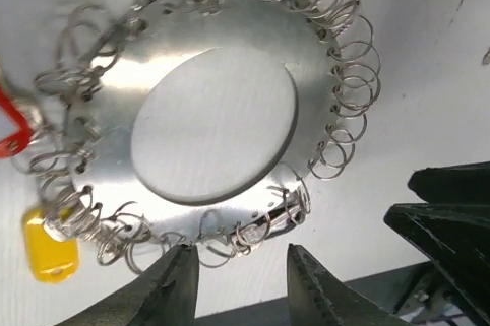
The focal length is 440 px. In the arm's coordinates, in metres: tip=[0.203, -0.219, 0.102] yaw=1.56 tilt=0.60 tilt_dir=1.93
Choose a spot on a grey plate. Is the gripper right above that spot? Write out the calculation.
Grey plate: pixel (255, 24)
Going straight down, the gripper lands at: (162, 162)
Gap right in the picture ≈ 0.042 m
Gap up in the picture ≈ 0.053 m
Picture right, in the arm's axes = (cos(yaw), sin(yaw)) = (cos(1.56), sin(1.56)) = (0.011, 1.000)
Picture up, in the arm's axes = (-sin(yaw), cos(yaw)) = (-1.000, 0.011)
Move = gap right × picture right + gap up × picture up = 0.042 × (0.011, 1.000) + 0.053 × (-1.000, 0.011) = (-0.053, 0.043) m
Target = tip + move = (0.203, -0.219) + (-0.053, 0.043) = (0.150, -0.176) m
Distance to move = √((-0.053)² + 0.043²) = 0.068 m
Lined up (within 0.02 m)? 0.068 ≥ 0.02, so no
